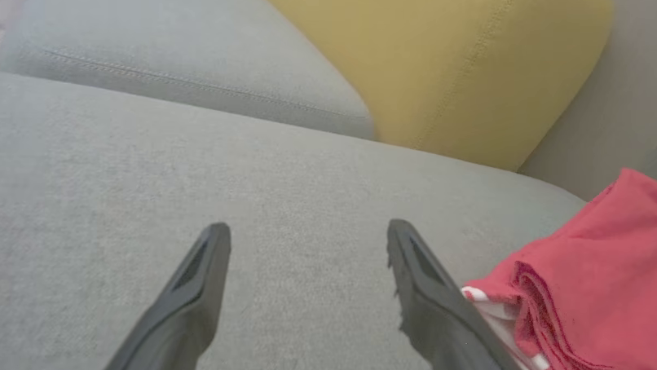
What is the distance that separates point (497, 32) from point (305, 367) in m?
0.595

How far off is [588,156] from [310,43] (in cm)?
61.7

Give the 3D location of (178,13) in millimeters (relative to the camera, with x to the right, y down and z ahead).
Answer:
(-239, -275, 630)

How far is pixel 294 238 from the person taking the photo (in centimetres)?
25.1

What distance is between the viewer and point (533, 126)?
2.491ft

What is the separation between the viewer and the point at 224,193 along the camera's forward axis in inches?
10.32

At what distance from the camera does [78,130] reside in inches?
10.36

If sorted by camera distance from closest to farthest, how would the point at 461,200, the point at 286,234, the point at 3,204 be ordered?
the point at 3,204, the point at 286,234, the point at 461,200

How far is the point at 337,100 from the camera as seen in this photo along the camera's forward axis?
0.663 m

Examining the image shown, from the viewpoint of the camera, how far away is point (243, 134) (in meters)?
0.356

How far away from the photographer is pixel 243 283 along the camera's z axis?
205mm

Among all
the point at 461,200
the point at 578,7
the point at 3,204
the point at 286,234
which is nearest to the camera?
the point at 3,204

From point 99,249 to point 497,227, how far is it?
33.2cm

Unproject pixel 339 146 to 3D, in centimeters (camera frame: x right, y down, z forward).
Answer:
(1.1, -4.0, 41.5)

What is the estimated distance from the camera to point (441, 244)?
31.2 centimetres

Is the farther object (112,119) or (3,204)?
(112,119)

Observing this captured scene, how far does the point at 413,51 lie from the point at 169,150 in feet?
1.780

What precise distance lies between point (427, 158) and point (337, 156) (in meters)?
0.159

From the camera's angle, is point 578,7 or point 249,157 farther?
point 578,7

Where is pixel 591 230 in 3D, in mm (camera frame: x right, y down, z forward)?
(198, 34, 307)

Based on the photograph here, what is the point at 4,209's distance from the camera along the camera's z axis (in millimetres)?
185

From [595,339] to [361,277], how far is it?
0.497 ft
